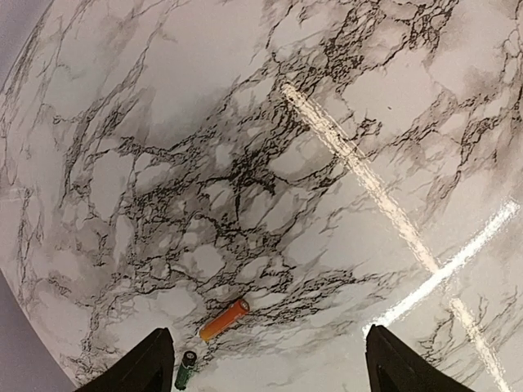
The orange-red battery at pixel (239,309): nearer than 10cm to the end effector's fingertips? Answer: Yes.
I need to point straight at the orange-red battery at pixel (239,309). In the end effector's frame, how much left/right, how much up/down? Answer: Left by 1.8cm; down by 4.2cm.
